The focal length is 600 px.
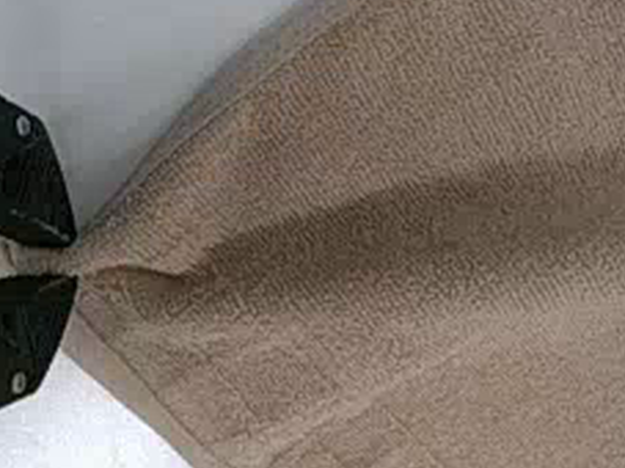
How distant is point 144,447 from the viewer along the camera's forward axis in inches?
8.99

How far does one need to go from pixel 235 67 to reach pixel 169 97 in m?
0.023

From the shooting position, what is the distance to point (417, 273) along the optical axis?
7.86 inches

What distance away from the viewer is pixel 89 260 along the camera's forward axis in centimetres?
18.4

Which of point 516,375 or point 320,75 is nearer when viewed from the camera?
point 320,75

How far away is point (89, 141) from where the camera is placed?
0.187 m

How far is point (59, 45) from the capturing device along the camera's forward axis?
17.8cm

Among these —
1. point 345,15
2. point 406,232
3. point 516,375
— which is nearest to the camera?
point 345,15

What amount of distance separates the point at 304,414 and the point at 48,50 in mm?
154

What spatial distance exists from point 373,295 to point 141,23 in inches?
4.43

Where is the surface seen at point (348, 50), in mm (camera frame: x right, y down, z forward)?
(11, -57, 189)

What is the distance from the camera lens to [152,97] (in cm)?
18.6

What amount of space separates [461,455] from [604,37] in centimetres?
17.0

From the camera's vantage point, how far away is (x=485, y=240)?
8.04 inches

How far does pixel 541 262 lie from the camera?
0.201 m

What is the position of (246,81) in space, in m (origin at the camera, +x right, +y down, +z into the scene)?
(-0.021, -0.048, 0.186)

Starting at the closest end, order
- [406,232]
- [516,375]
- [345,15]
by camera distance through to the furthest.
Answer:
[345,15]
[406,232]
[516,375]

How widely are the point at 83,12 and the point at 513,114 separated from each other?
141mm

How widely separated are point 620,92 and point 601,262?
58 millimetres

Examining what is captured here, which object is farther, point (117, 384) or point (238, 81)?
point (117, 384)

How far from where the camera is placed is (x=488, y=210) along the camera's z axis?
209 millimetres

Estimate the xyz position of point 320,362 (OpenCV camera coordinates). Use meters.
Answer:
(0.003, 0.047, 0.217)

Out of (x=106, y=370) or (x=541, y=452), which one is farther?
(x=541, y=452)
